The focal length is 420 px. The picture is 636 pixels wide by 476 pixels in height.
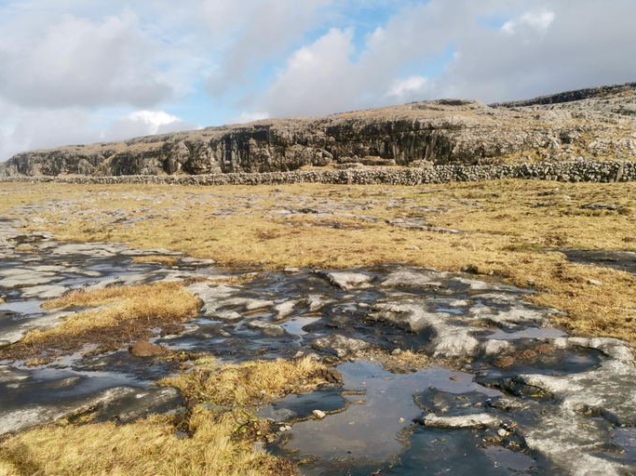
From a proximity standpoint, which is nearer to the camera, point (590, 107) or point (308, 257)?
point (308, 257)

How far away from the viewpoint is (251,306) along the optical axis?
14322 mm

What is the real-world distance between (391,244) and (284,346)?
552 inches

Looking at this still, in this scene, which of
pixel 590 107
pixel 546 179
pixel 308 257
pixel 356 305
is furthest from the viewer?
pixel 590 107

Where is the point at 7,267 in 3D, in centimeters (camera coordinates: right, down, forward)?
(-1522, 144, 2041)

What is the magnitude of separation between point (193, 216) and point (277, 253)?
59.0 ft

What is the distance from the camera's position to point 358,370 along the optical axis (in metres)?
9.72

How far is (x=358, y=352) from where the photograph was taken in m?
10.6

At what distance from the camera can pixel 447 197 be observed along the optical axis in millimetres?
42059

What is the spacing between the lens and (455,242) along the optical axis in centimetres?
2369

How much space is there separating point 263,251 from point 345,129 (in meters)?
49.7

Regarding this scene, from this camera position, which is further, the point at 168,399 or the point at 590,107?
the point at 590,107

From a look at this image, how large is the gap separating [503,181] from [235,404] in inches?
1704

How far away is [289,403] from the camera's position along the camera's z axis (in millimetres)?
8176

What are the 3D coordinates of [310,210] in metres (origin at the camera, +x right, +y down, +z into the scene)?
(-0.68, -2.47, 37.96)

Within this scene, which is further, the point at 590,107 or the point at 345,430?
the point at 590,107

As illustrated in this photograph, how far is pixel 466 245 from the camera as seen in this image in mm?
22709

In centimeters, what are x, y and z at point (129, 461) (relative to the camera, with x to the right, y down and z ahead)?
(-275, 327, 612)

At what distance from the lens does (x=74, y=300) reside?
14338 mm

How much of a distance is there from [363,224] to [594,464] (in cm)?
2578

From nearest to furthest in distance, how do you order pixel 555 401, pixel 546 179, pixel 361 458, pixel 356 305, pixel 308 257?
pixel 361 458
pixel 555 401
pixel 356 305
pixel 308 257
pixel 546 179

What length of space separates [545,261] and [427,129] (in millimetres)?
45858

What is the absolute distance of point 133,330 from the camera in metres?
12.0
